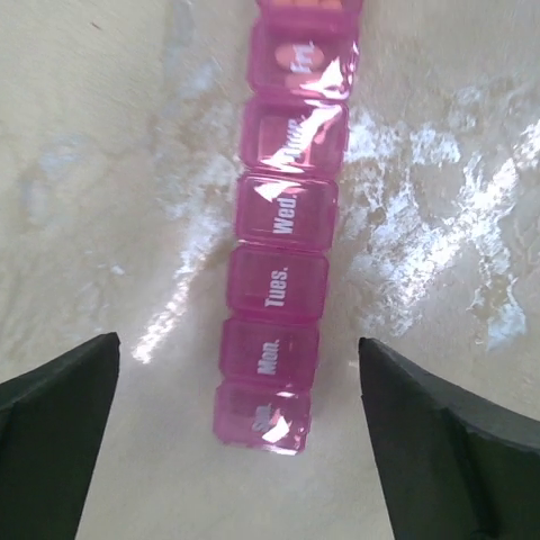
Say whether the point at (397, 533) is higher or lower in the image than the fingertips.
Lower.

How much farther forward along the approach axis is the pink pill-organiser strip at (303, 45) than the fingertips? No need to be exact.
About 90 millimeters.

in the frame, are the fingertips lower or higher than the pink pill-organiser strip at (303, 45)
Lower.

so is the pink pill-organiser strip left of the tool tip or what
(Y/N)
N.

